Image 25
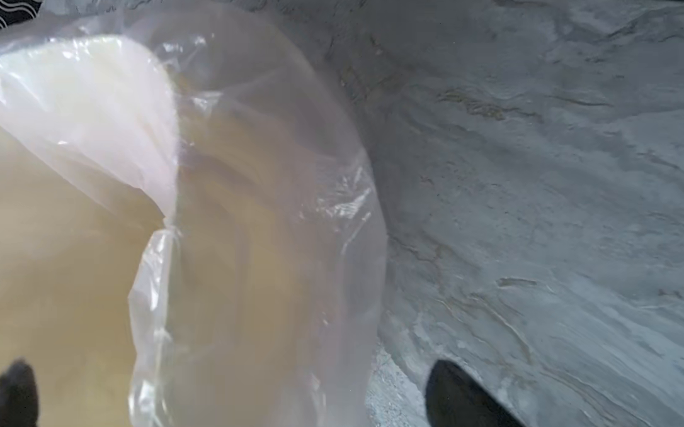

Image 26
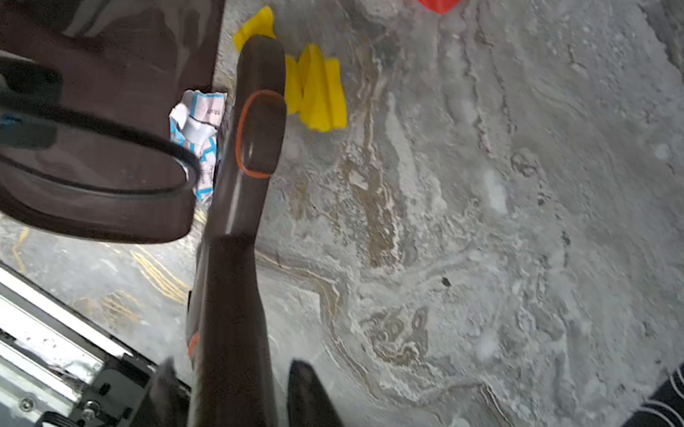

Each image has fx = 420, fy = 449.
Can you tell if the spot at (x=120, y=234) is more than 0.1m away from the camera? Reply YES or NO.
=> YES
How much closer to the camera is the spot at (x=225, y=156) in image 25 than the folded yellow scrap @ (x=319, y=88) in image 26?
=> 0.139m
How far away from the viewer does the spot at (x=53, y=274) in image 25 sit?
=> 0.269m
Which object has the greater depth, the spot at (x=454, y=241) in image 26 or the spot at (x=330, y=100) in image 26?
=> The spot at (x=454, y=241) in image 26
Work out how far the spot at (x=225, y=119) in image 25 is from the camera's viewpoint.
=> 0.134m
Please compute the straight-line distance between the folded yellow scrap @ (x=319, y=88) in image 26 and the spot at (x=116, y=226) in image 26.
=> 0.160m
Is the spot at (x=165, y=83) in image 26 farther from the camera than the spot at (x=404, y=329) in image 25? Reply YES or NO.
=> NO
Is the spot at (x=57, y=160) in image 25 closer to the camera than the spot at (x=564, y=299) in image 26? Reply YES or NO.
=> YES
